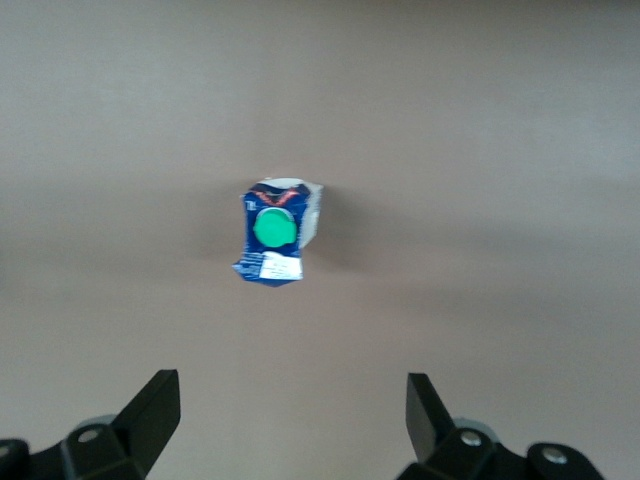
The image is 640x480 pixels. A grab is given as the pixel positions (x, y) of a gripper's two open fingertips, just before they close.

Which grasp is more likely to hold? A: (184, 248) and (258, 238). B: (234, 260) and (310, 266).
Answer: B

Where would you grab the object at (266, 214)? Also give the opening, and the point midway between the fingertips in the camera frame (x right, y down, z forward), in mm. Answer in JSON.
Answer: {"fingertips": [[240, 233], [314, 240]], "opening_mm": 71, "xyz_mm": [-43, -5, 367]}

